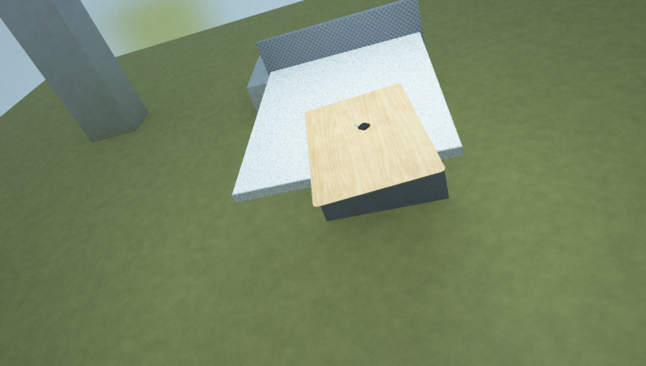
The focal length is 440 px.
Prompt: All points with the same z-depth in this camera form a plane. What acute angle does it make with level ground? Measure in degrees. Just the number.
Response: 54

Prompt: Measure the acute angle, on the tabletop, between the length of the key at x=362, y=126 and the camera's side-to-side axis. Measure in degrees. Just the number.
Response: 43

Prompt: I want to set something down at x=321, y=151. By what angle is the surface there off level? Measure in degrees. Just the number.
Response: 0

